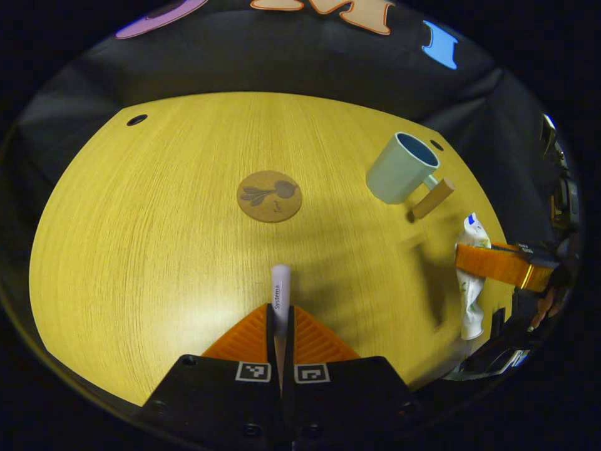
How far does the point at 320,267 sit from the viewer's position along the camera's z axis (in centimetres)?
19.2

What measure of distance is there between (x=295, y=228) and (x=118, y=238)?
20.0 cm

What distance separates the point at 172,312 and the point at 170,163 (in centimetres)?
20.6

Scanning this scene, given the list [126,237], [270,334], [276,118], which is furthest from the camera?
[276,118]

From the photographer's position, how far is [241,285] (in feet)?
0.55

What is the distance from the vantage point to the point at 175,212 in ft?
0.60

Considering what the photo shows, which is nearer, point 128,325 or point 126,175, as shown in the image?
point 128,325

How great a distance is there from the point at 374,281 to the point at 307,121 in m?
0.31

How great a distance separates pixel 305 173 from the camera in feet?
0.81

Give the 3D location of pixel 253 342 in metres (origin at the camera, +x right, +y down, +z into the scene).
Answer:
(-0.024, 0.074, 0.091)

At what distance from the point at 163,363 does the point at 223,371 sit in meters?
0.13

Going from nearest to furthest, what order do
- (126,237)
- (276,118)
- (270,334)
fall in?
1. (270,334)
2. (126,237)
3. (276,118)

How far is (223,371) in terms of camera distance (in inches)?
2.27

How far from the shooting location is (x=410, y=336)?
0.17 m

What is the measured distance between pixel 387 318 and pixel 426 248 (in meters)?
0.13

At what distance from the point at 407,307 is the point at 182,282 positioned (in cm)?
24.0

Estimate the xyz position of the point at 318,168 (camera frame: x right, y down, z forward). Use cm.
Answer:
(2.5, -8.8, 25.9)

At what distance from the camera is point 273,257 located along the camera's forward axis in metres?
0.19

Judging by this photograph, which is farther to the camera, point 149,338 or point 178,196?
point 178,196

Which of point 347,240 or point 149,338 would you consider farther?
point 347,240

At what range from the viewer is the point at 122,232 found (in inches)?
6.13

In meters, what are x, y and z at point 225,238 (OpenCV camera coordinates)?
(-0.073, 0.015, 0.184)

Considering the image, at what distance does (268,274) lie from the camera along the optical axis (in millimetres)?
177
